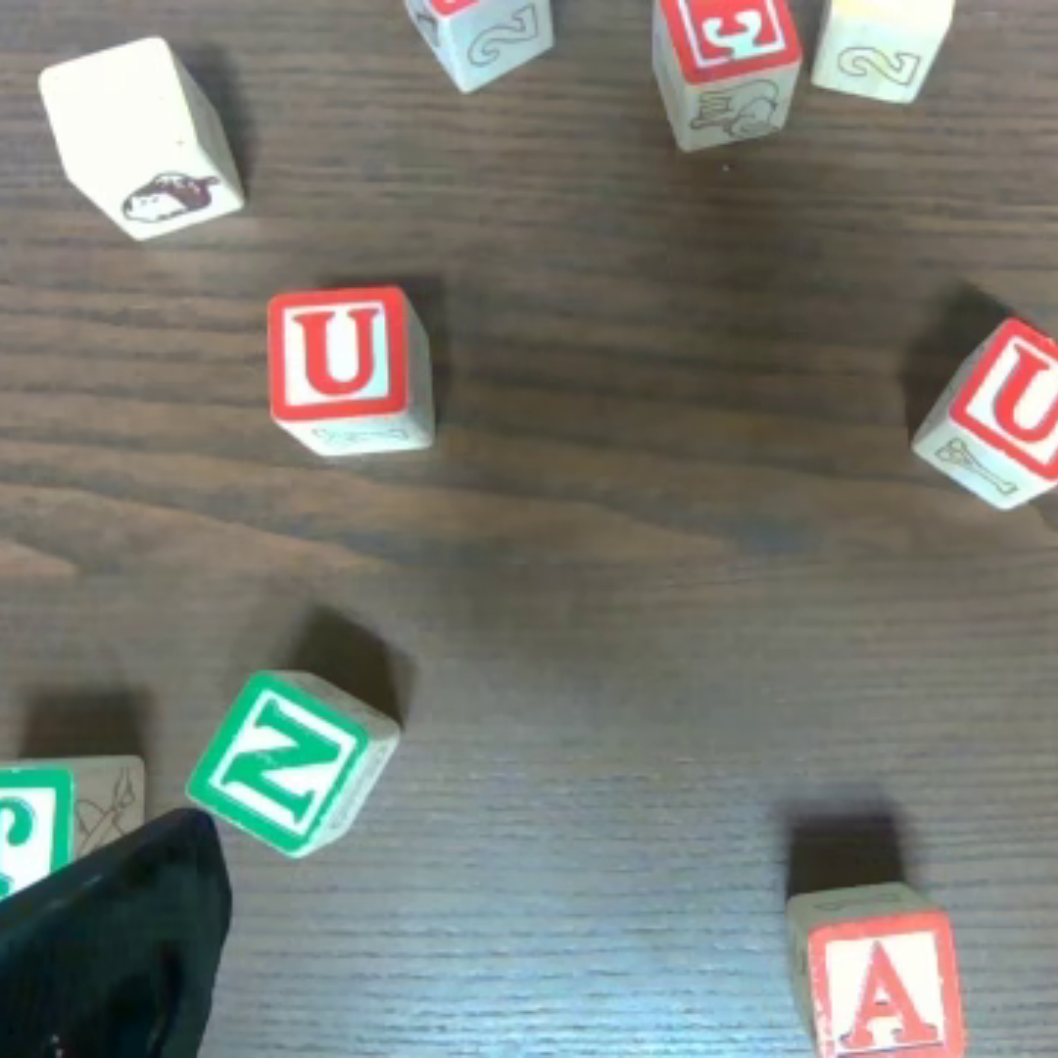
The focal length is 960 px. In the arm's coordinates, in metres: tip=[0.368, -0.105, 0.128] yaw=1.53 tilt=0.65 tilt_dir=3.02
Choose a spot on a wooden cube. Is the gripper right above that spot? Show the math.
Wooden cube: at (874, 938)
Spot straight below the gripper: (633, 781)
Gap right in the image ≈ 0.049 m
Gap up in the image ≈ -0.029 m
Image right, in the arm's axes = (cos(yaw), sin(yaw)) = (cos(1.53), sin(1.53)) = (0.041, 0.999)
Image up, in the arm's axes = (-sin(yaw), cos(yaw)) = (-0.999, 0.041)
Move = gap right × image right + gap up × image up = 0.049 × (0.041, 0.999) + (-0.029) × (-0.999, 0.041) = (0.031, 0.048) m
Target = tip + move = (0.368, -0.105) + (0.031, 0.048) = (0.399, -0.057) m
Length of the move = √(0.031² + 0.048²) = 0.057 m
Lined up (within 0.02 m)? 0.057 ≥ 0.02, so no
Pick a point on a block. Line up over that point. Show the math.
Block: at (148, 163)
Spot straight below the gripper: (633, 781)
Gap right in the image ≈ -0.117 m
Gap up in the image ≈ 0.139 m
Image right, in the arm's axes = (cos(yaw), sin(yaw)) = (cos(1.53), sin(1.53)) = (0.041, 0.999)
Image up, in the arm's axes = (-sin(yaw), cos(yaw)) = (-0.999, 0.041)
Move = gap right × image right + gap up × image up = -0.117 × (0.041, 0.999) + 0.139 × (-0.999, 0.041) = (-0.144, -0.111) m
Target = tip + move = (0.368, -0.105) + (-0.144, -0.111) = (0.224, -0.216) m
Length of the move = √((-0.144)² + (-0.111)²) = 0.182 m
Already lined up (within 0.02 m)? 0.182 ≥ 0.02, so no
